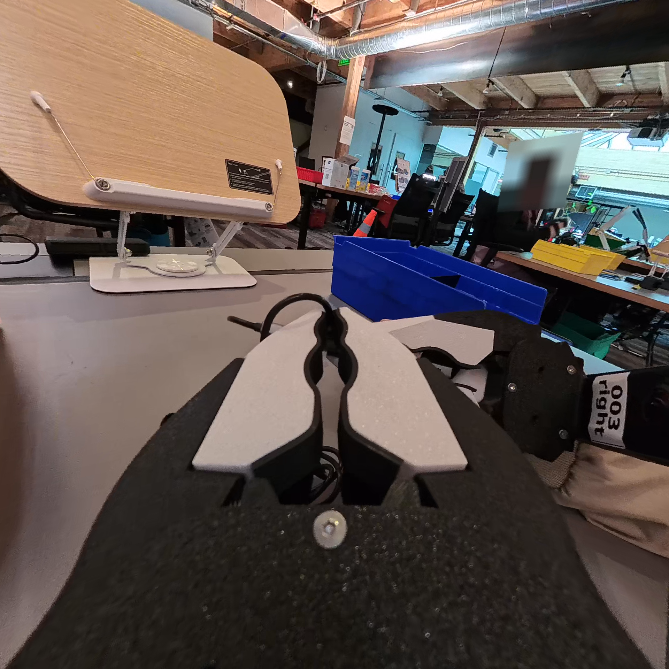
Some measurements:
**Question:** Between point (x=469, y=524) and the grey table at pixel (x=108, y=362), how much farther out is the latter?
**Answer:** About 20.8 centimetres.

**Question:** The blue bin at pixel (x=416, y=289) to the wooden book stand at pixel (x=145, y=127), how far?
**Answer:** About 38.0 centimetres.

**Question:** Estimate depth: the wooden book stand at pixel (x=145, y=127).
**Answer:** About 32.9 centimetres.

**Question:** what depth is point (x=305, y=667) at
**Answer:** About 3.6 centimetres.

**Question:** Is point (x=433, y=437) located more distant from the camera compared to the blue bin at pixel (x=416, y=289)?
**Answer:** Nope.

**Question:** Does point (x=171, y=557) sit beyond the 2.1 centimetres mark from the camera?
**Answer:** Yep.

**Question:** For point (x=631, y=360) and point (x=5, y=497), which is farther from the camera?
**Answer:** Point (x=631, y=360).

